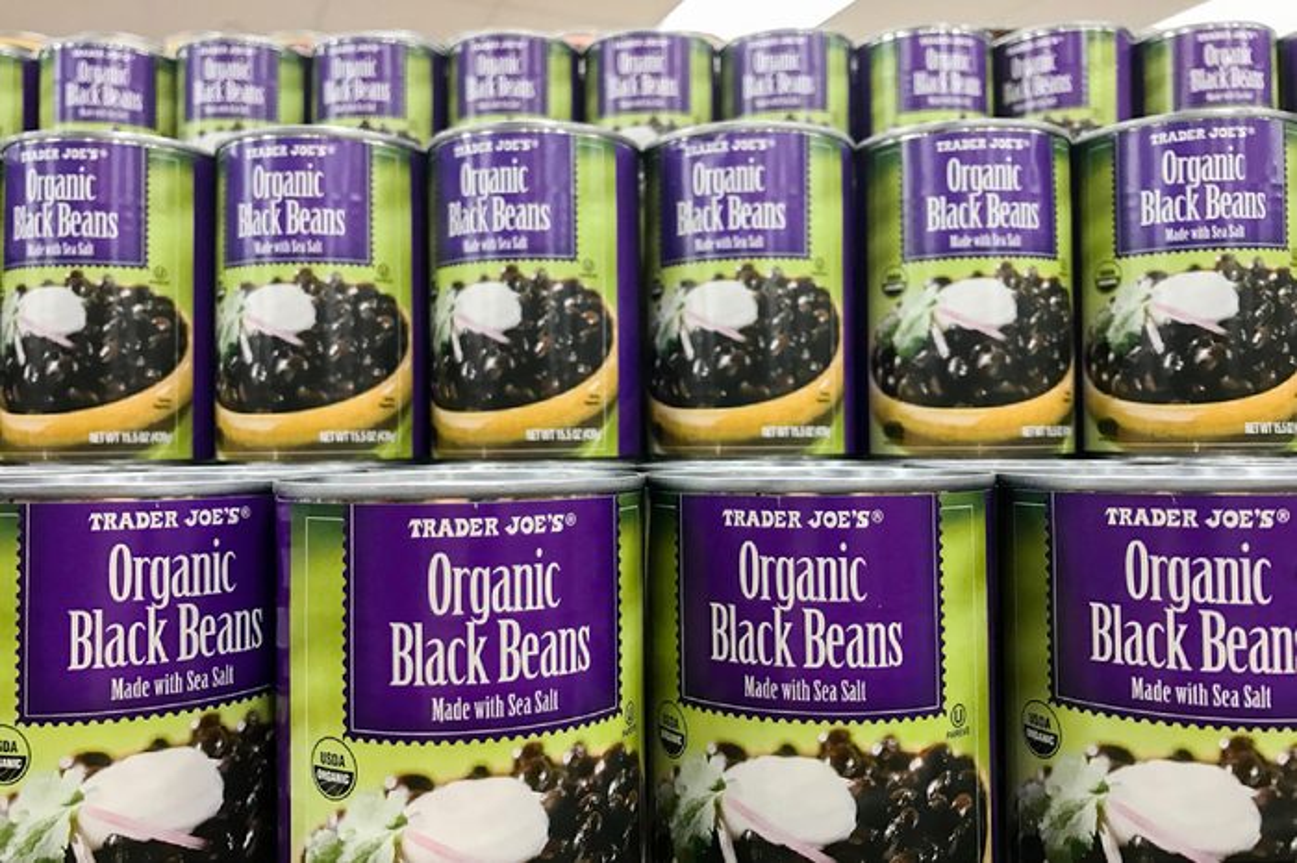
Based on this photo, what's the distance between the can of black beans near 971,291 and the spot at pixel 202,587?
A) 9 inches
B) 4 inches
A
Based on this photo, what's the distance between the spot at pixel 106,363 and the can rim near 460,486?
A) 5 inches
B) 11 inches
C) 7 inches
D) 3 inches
C
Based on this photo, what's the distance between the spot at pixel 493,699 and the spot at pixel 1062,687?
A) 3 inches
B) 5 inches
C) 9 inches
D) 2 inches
B
